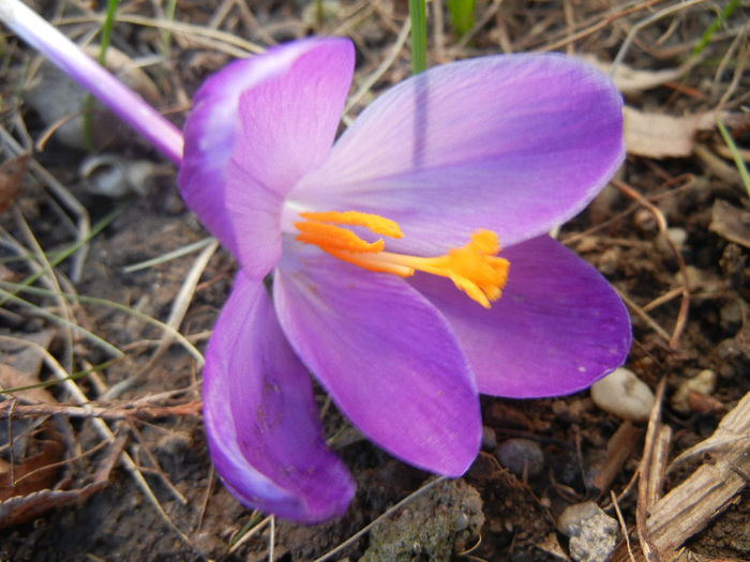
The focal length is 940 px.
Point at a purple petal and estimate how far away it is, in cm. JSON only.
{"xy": [476, 151], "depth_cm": 10.7}
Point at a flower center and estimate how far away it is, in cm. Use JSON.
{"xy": [372, 256], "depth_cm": 10.5}
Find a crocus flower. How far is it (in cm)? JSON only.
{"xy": [393, 257], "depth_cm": 10.5}
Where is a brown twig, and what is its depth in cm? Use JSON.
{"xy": [674, 249], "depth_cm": 12.4}
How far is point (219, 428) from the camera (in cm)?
9.2
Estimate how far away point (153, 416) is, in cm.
11.1
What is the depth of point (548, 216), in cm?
10.5
